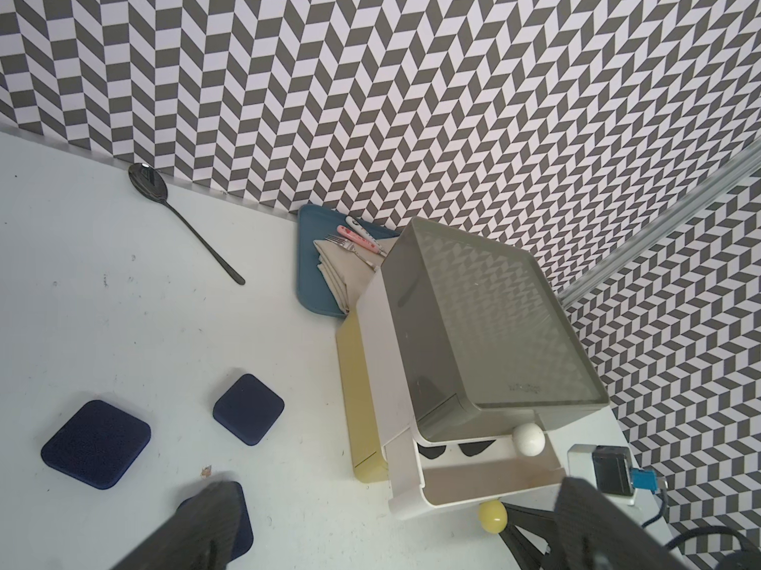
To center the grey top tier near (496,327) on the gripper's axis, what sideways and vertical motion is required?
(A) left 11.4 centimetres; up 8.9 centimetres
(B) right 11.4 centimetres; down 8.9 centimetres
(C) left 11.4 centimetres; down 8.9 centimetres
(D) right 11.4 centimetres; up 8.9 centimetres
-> (B) right 11.4 centimetres; down 8.9 centimetres
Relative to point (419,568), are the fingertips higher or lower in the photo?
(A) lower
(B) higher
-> (B) higher
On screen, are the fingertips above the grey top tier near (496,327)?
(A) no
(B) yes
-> (A) no
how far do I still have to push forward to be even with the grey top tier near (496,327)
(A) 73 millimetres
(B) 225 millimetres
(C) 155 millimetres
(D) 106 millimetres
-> (B) 225 millimetres
